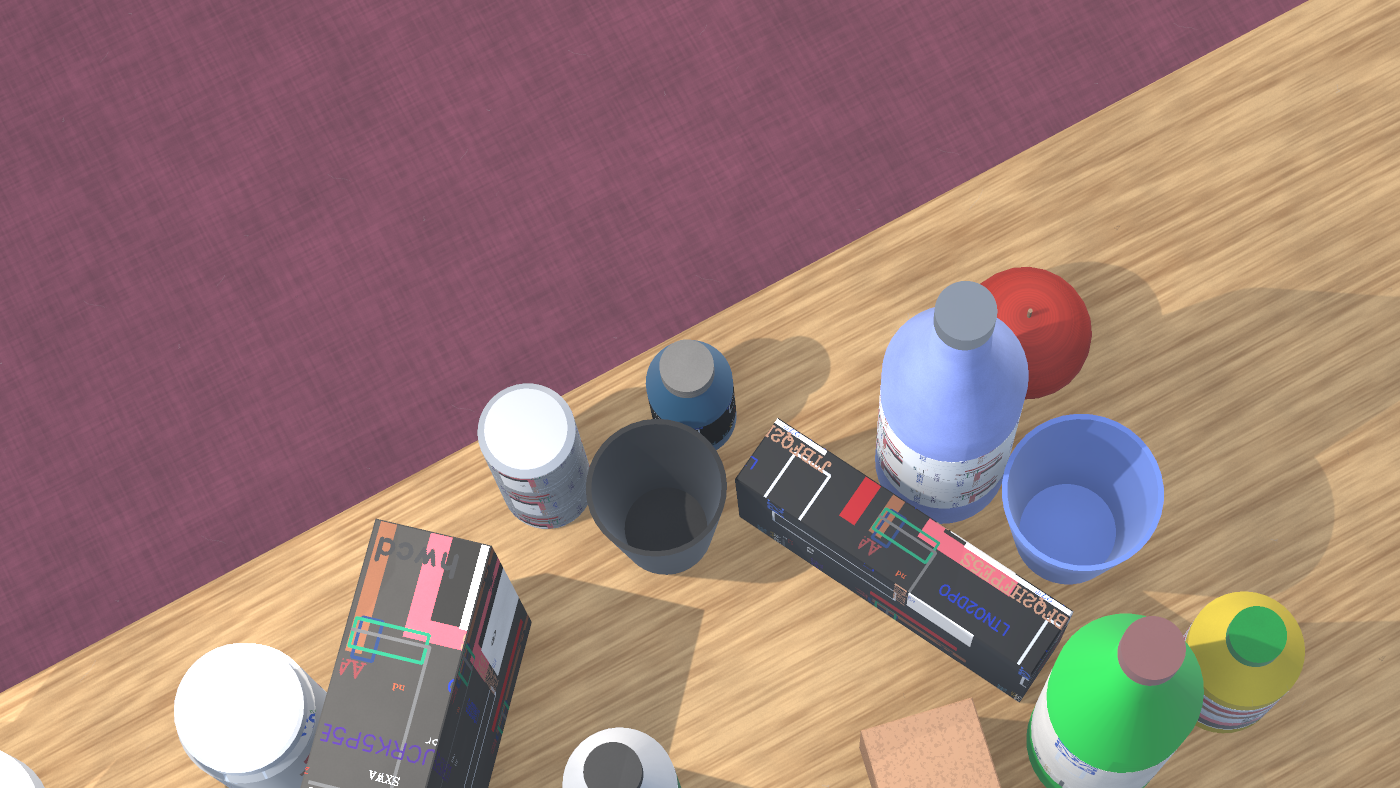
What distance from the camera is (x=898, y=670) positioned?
1641 millimetres

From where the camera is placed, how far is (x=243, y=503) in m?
2.396

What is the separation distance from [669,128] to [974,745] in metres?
1.013

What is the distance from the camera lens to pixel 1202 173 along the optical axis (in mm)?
1711

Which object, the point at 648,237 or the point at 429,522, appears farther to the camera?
the point at 648,237

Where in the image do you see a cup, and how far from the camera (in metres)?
[1081,497], 1.659 metres

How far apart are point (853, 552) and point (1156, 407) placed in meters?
0.228

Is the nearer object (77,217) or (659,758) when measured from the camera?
(659,758)

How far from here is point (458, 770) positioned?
151.0cm

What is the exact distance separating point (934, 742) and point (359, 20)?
115.4 cm

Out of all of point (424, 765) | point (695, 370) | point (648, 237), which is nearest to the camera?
point (424, 765)

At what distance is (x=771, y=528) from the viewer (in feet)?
5.371

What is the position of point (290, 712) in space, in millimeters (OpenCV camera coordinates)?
(-214, 166, 1504)

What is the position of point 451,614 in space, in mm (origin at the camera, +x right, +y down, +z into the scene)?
(-125, 111, 1444)

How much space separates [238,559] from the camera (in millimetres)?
2384

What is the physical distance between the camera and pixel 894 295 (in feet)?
5.575

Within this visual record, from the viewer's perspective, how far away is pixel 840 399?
1684 millimetres

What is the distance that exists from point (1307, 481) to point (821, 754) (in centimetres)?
32.2
